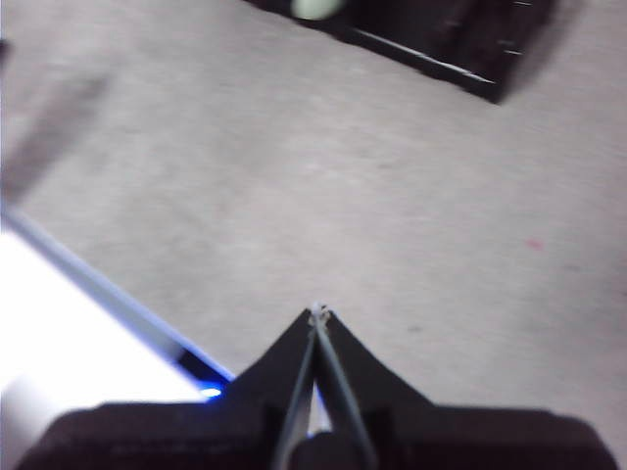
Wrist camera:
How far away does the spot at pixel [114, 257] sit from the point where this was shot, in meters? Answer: 0.480m
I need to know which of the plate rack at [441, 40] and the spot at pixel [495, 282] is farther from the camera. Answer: the plate rack at [441, 40]
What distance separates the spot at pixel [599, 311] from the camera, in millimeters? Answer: 385mm
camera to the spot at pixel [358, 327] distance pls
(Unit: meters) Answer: 0.416m
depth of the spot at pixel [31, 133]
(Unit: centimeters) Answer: 54.8cm
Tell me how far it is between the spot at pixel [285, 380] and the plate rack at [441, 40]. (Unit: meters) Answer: 0.467m
